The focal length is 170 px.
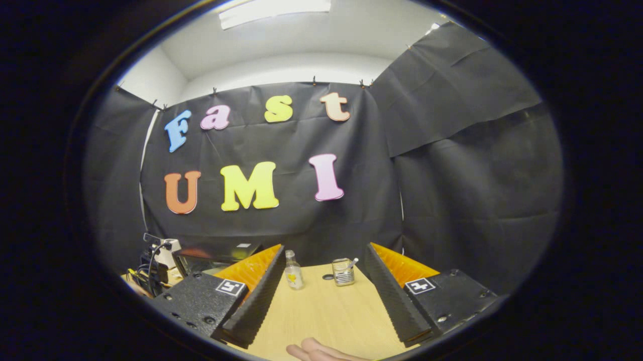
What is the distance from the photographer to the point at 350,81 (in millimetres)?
1107

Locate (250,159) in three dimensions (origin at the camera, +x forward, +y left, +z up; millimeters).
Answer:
(890, 431, 169)

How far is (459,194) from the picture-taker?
19.97 inches

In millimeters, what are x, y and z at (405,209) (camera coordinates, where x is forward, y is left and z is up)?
(888, -502, -178)

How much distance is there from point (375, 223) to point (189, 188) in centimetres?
119.8

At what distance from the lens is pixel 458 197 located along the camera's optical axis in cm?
51.3

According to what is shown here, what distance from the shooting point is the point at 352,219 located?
91.3cm

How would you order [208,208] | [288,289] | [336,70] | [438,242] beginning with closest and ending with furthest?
[288,289] < [438,242] < [208,208] < [336,70]

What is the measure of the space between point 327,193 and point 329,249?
37.2cm

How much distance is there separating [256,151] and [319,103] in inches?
22.48

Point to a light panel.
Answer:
(274, 12)

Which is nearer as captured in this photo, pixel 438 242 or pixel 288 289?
pixel 288 289

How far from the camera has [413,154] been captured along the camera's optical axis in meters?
0.78

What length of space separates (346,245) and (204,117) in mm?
1395

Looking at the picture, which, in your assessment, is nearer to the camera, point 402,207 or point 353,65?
point 402,207

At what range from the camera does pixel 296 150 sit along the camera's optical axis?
37.01 inches

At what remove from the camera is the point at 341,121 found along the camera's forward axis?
1000 millimetres

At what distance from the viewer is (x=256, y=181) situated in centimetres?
87.5
